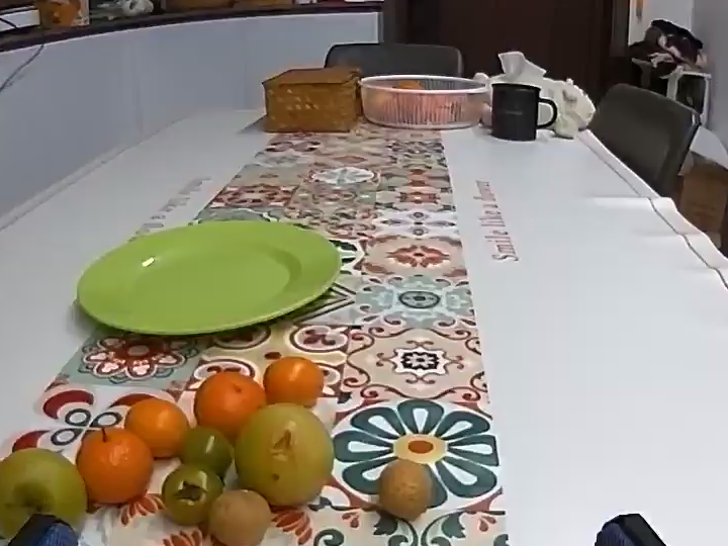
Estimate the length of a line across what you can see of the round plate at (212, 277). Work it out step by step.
Actual size: about 21.7 cm
Opposite edges: (77, 299), (338, 256)
Size in pixels = sqrt((338 - 77)^2 + (299 - 256)^2) = 265 px
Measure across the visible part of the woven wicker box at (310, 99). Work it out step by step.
Actual size: about 16.8 cm
Opposite edges: (265, 99), (358, 99)
Size in pixels = 358 - 265 = 93 px
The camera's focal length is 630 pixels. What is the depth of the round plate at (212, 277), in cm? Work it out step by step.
Depth = focal length * actual size / size in pixels = 630 * 21.7 / 265 = 51.6 cm
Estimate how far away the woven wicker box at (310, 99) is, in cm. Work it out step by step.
Depth = focal length * actual size / size in pixels = 630 * 16.8 / 93 = 113.8 cm
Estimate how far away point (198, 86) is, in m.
2.098
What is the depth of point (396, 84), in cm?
121.7
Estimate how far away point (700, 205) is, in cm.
190.9
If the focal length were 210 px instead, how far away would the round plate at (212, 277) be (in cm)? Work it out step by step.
Depth = focal length * actual size / size in pixels = 210 * 21.7 / 265 = 17.2 cm
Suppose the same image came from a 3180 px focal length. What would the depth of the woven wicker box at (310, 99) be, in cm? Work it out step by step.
Depth = focal length * actual size / size in pixels = 3180 * 16.8 / 93 = 574.5 cm
